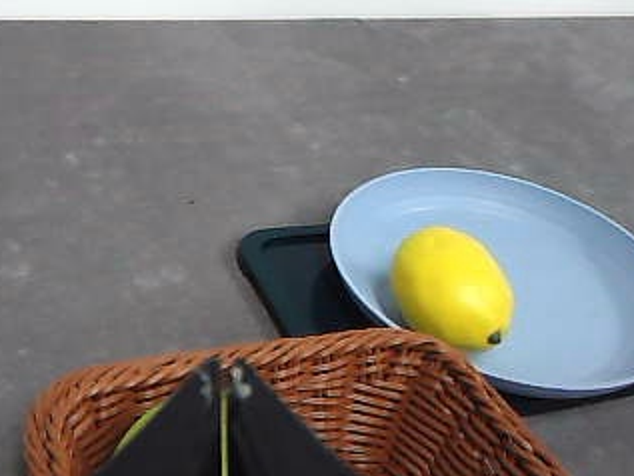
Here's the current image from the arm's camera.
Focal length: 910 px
[request] which one is more distant the basket located at (409, 407) or pixel (247, 373)
A: pixel (247, 373)
B: the basket located at (409, 407)
[reply] B
[request] Identify whichever of pixel (43, 407) and pixel (547, 71) lies farther from the camera.
A: pixel (43, 407)
B: pixel (547, 71)
[reply] B
[request] Give the depth of pixel (401, 137) relative to the camera.
A: 34.5cm
B: 72.1cm
[reply] B
[request] Estimate the distance from the camera to pixel (127, 379).
A: 23.8cm
B: 10.5cm
C: 15.8cm
D: 35.8cm
[reply] D
[request] If I drew a straight line from the basket located at (409, 407) to pixel (247, 373), how long would it be?
A: 46.6cm
B: 30.1cm
[reply] B
[request] What's the depth of pixel (453, 315) in this frame?
A: 47.6cm
B: 88.1cm
[reply] A
